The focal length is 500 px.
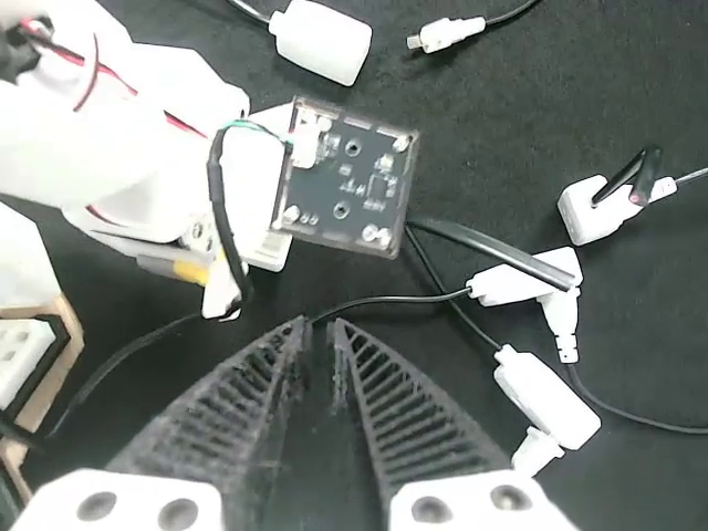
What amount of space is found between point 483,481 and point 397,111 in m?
0.252

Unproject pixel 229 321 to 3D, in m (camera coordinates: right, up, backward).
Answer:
(-0.062, -0.033, -0.262)

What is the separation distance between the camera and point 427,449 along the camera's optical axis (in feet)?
0.289

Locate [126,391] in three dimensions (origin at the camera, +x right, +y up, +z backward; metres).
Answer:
(-0.109, -0.066, -0.250)

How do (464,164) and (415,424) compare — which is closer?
(415,424)

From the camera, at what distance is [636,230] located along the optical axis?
0.302m

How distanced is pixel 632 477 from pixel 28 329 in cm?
31.8

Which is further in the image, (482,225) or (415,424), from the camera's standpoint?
(482,225)

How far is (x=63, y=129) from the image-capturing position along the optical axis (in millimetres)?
121

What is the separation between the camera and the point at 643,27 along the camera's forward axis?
1.086 feet

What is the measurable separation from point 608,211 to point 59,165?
263 millimetres

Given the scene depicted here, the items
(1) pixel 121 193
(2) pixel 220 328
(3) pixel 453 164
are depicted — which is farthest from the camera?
(3) pixel 453 164

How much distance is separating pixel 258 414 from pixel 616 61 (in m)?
0.334

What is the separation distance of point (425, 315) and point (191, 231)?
14.8 cm

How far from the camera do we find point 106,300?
0.257 m

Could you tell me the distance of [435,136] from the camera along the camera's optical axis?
298 millimetres

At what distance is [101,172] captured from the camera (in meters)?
0.133

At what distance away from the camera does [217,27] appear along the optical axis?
0.966 ft

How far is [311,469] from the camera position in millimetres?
254

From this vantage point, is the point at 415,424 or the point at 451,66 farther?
the point at 451,66

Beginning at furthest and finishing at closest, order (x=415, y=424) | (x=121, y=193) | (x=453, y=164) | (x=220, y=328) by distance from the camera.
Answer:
(x=453, y=164)
(x=220, y=328)
(x=121, y=193)
(x=415, y=424)

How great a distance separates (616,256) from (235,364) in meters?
0.263

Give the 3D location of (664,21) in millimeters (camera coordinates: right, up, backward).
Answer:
(211, 158, -334)
